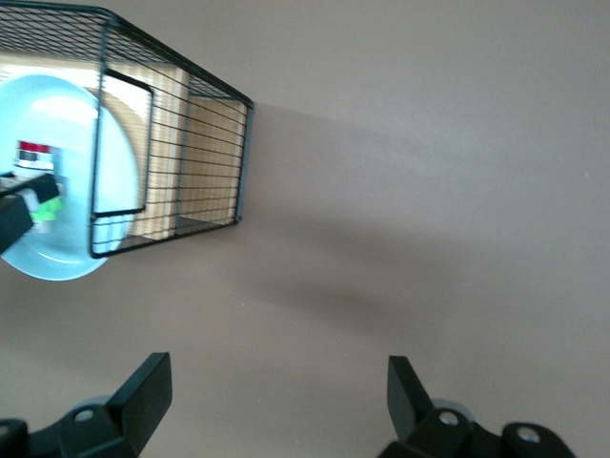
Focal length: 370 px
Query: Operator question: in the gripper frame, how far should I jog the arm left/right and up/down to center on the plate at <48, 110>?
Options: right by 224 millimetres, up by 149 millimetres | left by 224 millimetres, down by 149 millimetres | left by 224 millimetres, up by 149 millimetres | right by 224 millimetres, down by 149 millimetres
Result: left by 224 millimetres, up by 149 millimetres
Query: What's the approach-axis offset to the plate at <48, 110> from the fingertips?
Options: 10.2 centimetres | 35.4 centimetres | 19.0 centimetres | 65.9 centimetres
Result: 19.0 centimetres
